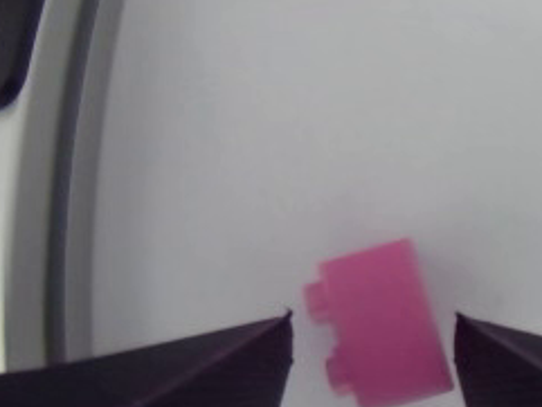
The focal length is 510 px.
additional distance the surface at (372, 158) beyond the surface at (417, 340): 3.7cm
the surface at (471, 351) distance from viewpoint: 9.8cm
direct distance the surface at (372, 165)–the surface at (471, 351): 5.4cm
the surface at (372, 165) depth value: 13.0cm
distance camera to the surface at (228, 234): 13.6cm
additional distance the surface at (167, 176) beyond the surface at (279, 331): 3.4cm
